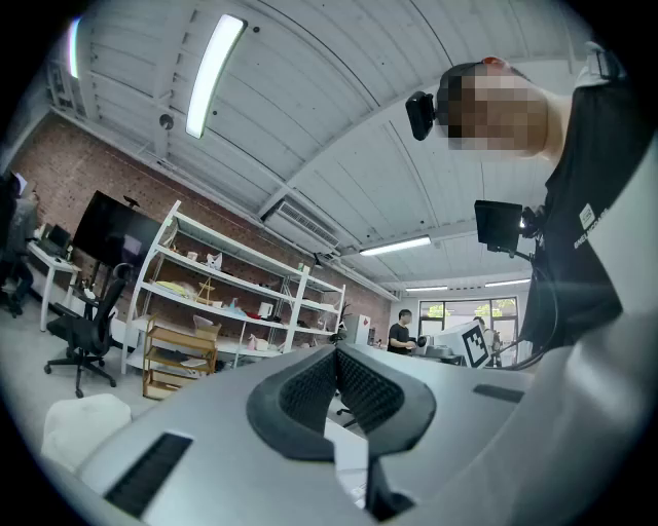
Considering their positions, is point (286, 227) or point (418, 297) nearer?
point (286, 227)

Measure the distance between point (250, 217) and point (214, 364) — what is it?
7.089 ft

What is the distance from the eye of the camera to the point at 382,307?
518.9 cm

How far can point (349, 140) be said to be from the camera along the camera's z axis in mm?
1181

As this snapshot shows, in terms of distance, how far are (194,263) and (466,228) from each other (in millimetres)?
3599

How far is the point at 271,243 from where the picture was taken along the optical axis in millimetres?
2710

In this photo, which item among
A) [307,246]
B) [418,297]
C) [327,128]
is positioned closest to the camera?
[327,128]

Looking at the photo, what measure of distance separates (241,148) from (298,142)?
78.4 cm

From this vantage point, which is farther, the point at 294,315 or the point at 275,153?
the point at 294,315

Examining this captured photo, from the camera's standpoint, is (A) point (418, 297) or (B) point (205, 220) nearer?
(B) point (205, 220)

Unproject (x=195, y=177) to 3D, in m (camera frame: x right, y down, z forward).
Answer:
(-2.297, -1.492, 1.928)

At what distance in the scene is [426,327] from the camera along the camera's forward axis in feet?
15.058

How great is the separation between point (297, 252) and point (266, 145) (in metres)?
1.979

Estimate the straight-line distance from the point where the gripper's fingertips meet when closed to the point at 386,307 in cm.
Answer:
582.8

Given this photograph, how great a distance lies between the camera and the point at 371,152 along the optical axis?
142.0 centimetres

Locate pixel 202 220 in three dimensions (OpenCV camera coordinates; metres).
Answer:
(-1.960, -0.677, 1.913)

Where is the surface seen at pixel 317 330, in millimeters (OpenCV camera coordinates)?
(-232, 1082, 2442)

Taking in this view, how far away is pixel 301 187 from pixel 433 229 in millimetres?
2151

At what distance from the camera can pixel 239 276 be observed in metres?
2.224

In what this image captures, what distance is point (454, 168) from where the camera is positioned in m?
1.285

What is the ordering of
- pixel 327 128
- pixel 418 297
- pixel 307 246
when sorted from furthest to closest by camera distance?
pixel 418 297 → pixel 307 246 → pixel 327 128

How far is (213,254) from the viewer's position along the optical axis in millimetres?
2000

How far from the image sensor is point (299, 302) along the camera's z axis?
2.284 meters

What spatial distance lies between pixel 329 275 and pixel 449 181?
2934 millimetres

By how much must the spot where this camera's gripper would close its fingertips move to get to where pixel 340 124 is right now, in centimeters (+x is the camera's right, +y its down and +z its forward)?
(8.6, -142.9, 110.6)

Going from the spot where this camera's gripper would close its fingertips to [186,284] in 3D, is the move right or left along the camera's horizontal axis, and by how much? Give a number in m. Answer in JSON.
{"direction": "left", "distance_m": 1.889}

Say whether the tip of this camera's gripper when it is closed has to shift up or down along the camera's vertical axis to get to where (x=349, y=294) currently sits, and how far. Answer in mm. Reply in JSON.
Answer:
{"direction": "down", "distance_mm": 731}
